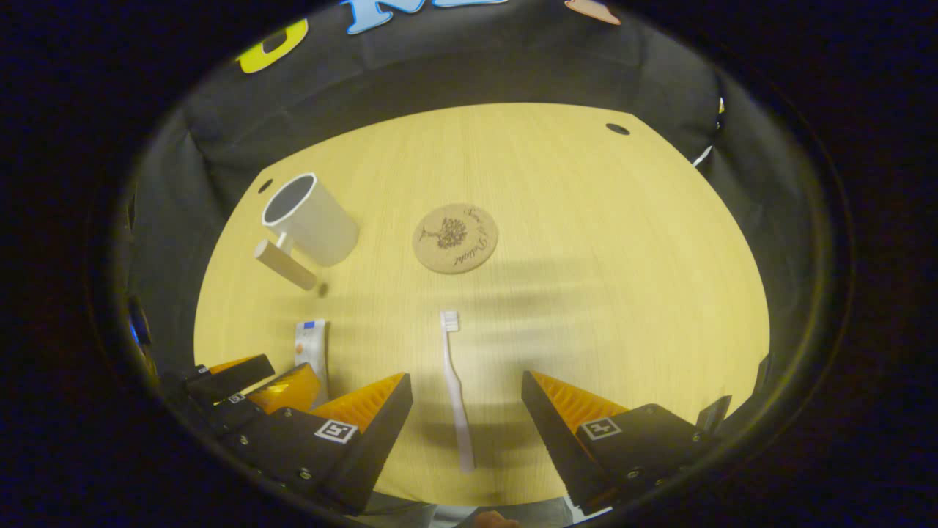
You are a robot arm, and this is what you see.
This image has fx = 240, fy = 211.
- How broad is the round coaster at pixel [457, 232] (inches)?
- about 3.8 inches
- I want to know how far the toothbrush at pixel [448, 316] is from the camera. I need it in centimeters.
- about 23.4 centimeters
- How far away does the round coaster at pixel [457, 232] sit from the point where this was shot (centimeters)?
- about 27.5 centimeters
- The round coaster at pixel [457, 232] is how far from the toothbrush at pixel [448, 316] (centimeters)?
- about 11.3 centimeters
